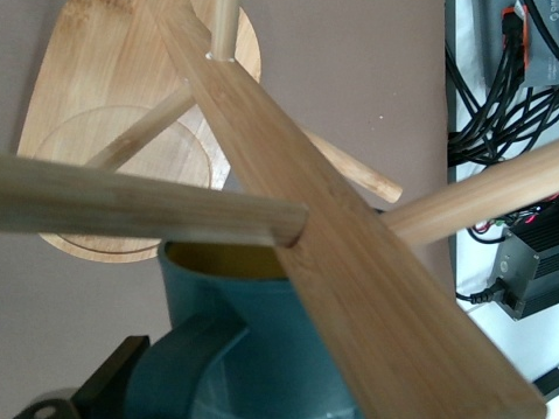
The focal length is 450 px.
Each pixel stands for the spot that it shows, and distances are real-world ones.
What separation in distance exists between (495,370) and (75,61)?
0.284m

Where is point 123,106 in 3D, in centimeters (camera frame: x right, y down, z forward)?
(-10.1, -6.7, 29.8)

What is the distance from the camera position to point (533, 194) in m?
0.085

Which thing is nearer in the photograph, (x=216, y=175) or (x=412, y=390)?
(x=412, y=390)

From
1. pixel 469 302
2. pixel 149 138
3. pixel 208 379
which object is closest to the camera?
pixel 208 379

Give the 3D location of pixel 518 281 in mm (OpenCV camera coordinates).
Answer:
(299, 91, 546)

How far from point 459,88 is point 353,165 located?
0.801 ft

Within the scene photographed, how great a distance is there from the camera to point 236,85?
16.0cm

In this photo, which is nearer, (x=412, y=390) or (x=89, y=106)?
(x=412, y=390)

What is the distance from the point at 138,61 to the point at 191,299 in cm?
21.4

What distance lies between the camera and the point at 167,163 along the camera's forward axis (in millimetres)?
331

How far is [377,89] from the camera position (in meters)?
0.368

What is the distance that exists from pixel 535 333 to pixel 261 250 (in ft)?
2.593

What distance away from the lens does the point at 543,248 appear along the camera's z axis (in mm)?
510

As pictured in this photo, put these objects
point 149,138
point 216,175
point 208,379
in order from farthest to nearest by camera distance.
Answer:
point 216,175 → point 149,138 → point 208,379

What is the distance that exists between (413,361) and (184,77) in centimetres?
16.9

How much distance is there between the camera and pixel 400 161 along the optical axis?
1.379ft

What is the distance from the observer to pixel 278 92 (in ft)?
1.118

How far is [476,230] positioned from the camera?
52.6cm

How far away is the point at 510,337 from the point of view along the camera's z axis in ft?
2.368

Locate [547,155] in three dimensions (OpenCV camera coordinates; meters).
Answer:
(0.051, -0.010, 0.082)

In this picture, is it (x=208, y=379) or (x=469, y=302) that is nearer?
(x=208, y=379)

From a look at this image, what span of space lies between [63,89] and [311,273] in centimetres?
25.2
